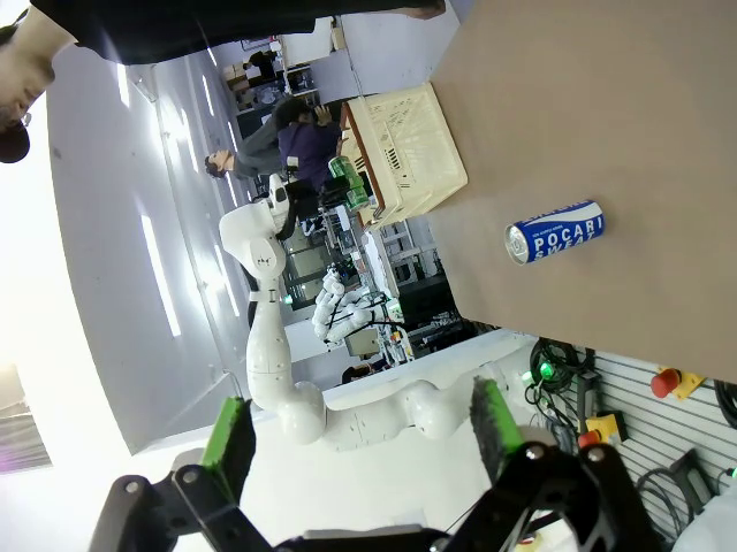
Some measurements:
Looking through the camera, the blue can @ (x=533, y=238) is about 46.5 cm away.
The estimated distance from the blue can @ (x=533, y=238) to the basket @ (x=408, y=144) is 46.8 cm.
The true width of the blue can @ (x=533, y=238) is 4.9 cm.
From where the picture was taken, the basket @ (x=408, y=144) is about 84.7 cm away.
